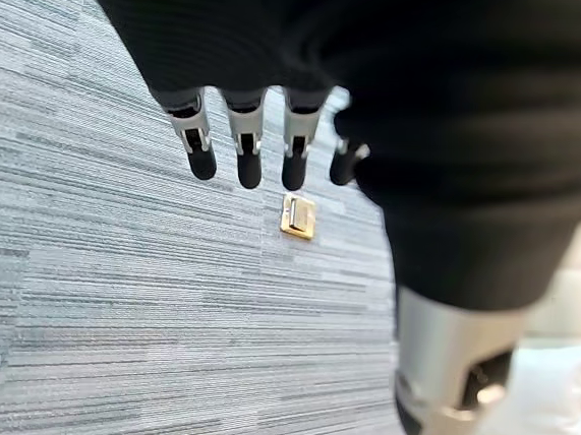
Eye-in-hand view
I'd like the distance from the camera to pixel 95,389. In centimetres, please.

Approximately 52.5 cm.

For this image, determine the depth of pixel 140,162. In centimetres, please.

Roughly 66.3 cm.

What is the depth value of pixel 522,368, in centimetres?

Approximately 84.4 cm.

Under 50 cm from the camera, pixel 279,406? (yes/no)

no

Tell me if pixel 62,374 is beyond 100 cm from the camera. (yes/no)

no

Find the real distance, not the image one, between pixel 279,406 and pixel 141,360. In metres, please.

That's roughly 0.326 m.

